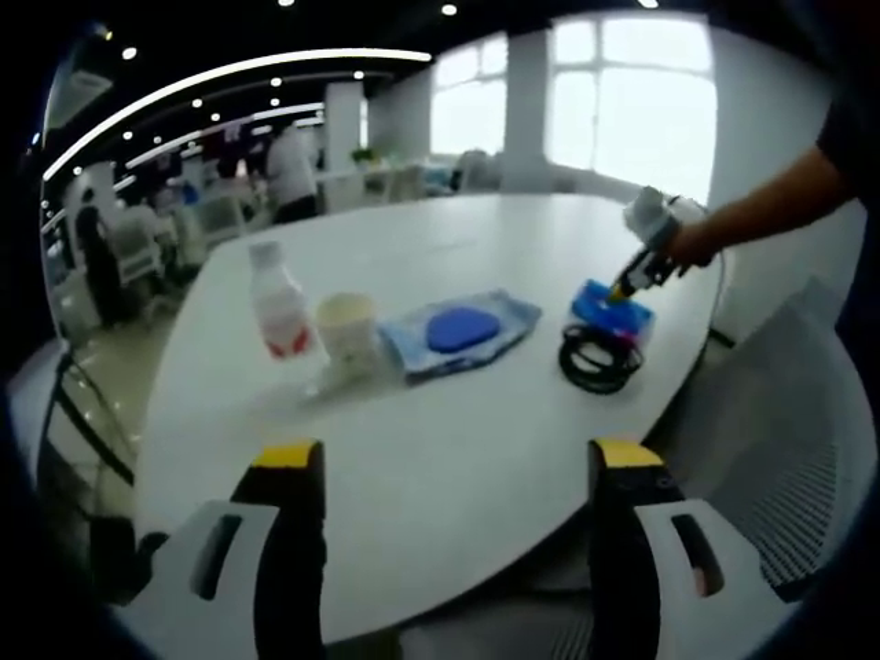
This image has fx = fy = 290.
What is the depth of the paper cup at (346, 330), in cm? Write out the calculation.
Actual size ≈ 9.5 cm
Edge pixels: (346, 293), (346, 376)
Size in pixels = 376 − 293 = 83 px
Depth = focal length × actual size / size in pixels = 290 × 9.5 / 83 = 33.2 cm
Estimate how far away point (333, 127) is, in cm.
433.5
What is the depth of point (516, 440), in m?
0.26
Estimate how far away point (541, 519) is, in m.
0.19
